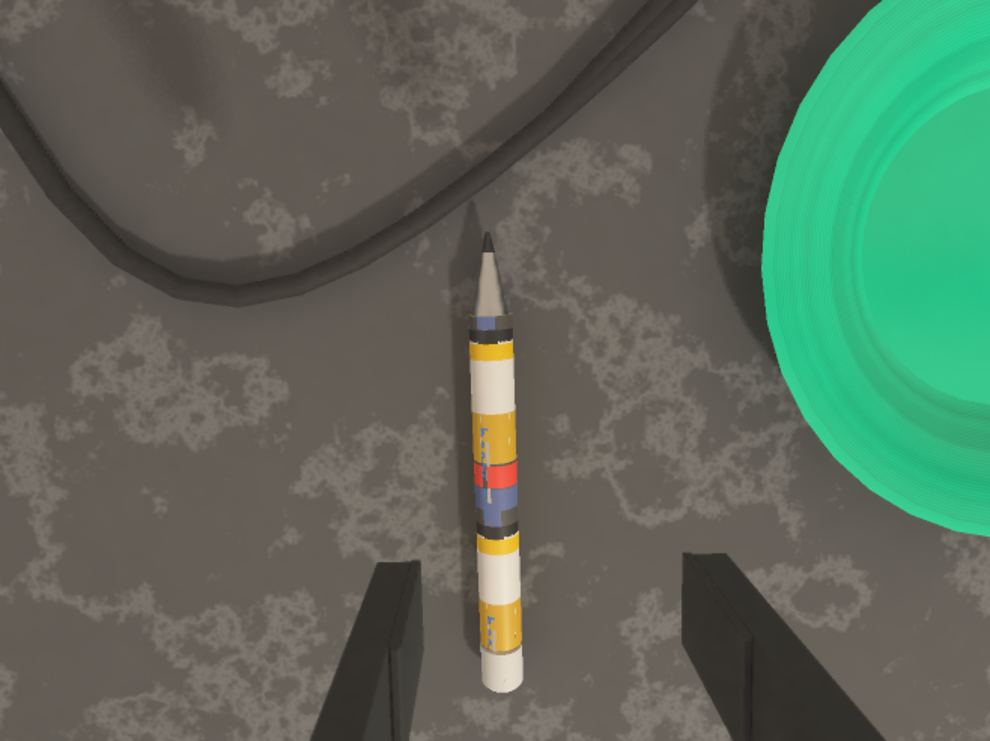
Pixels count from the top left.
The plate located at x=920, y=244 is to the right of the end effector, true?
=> Yes.
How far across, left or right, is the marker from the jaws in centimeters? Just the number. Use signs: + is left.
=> +0.9
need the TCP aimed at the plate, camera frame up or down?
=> up
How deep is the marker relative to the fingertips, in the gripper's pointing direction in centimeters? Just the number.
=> 6.2
